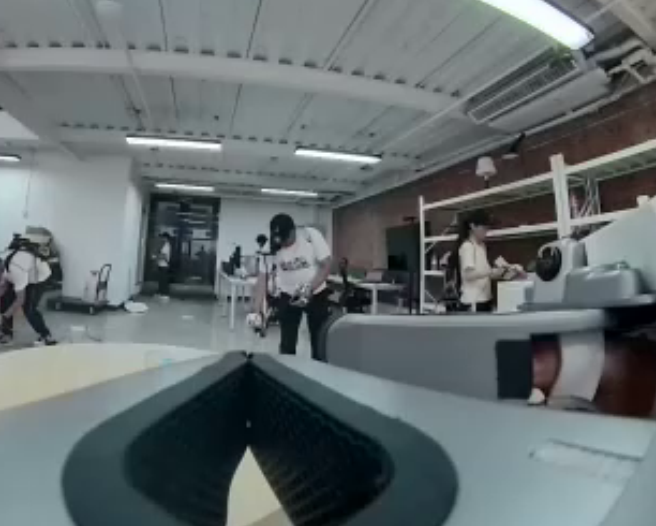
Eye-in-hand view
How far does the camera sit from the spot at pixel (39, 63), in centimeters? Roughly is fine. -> 171 cm
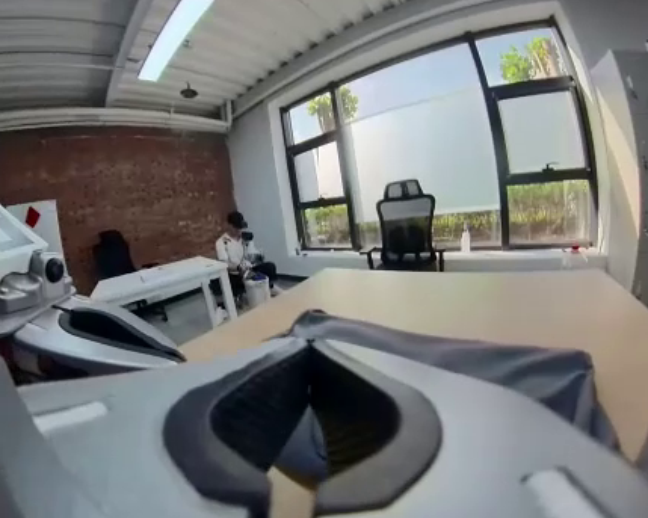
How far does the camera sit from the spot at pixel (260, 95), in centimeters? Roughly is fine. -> 258 cm
